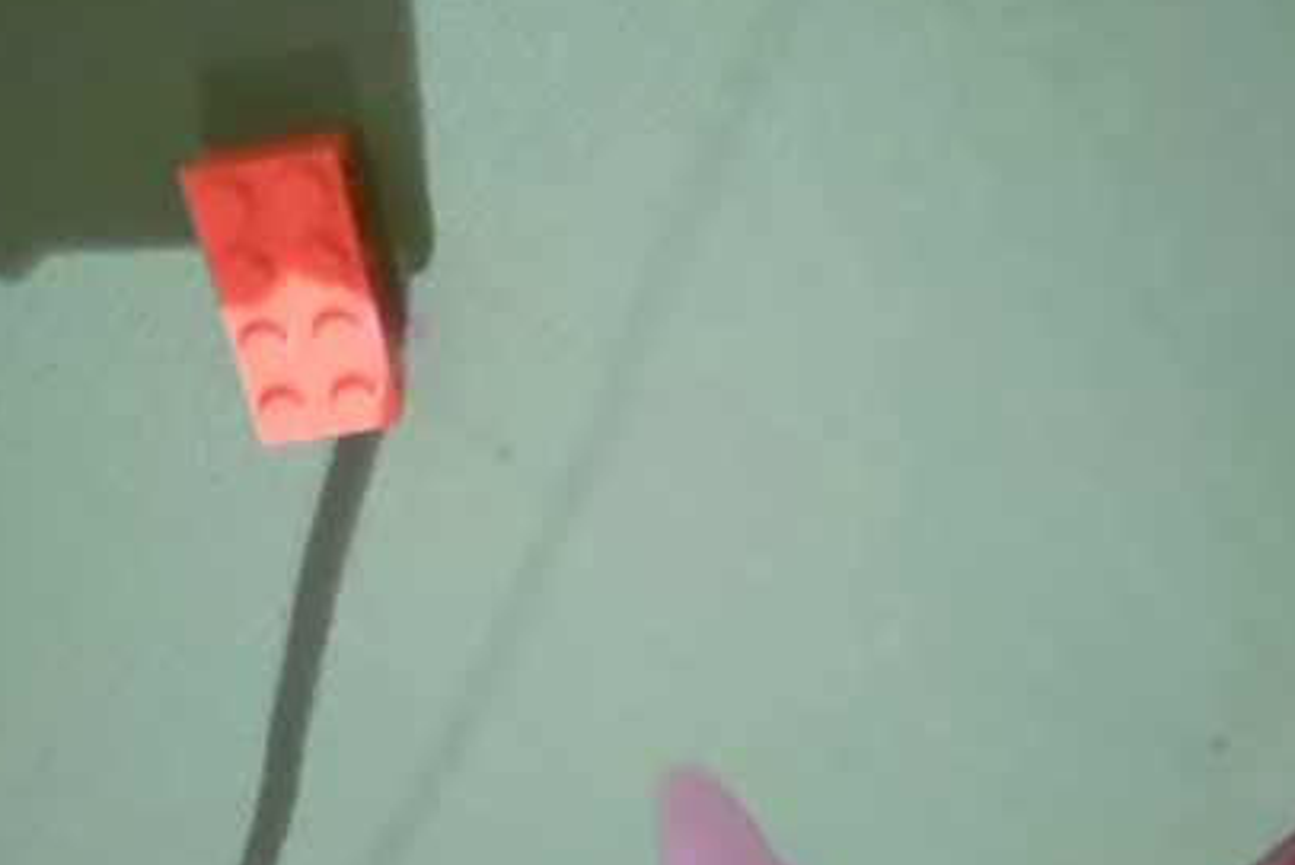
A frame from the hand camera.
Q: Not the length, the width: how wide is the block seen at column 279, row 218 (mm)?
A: approx. 16 mm
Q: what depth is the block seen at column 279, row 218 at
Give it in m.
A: approx. 0.11 m
